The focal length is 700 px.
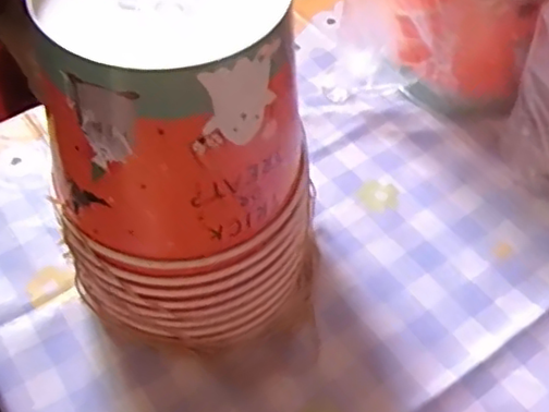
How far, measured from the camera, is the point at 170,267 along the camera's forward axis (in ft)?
1.34

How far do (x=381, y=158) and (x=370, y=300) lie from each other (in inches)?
5.31

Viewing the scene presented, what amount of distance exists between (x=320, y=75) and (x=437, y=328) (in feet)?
0.86

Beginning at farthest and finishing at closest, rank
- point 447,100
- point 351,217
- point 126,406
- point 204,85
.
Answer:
point 447,100
point 351,217
point 126,406
point 204,85

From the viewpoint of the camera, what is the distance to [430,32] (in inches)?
21.24

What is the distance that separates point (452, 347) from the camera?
47.0 cm

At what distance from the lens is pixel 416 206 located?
54.9 cm

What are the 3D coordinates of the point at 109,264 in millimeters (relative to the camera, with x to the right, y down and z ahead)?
(-99, 35, 422)

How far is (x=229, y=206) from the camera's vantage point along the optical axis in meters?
0.38

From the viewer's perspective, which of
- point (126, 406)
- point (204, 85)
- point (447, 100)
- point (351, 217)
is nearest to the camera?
point (204, 85)

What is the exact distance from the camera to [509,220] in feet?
1.78

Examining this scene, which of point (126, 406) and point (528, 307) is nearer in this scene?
point (126, 406)

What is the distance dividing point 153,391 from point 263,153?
176 millimetres

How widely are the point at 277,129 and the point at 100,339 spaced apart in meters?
0.20

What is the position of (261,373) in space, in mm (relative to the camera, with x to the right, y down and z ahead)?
(-8, 107, 461)

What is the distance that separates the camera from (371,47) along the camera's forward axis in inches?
24.07

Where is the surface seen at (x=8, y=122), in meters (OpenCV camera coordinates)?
(-0.233, -0.073, 0.601)

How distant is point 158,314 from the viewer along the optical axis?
44.6 cm

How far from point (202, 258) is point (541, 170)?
295 millimetres

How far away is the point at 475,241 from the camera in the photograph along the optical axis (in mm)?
526

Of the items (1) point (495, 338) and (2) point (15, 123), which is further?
(2) point (15, 123)

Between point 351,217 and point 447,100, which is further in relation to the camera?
point 447,100

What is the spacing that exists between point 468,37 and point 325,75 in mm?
144
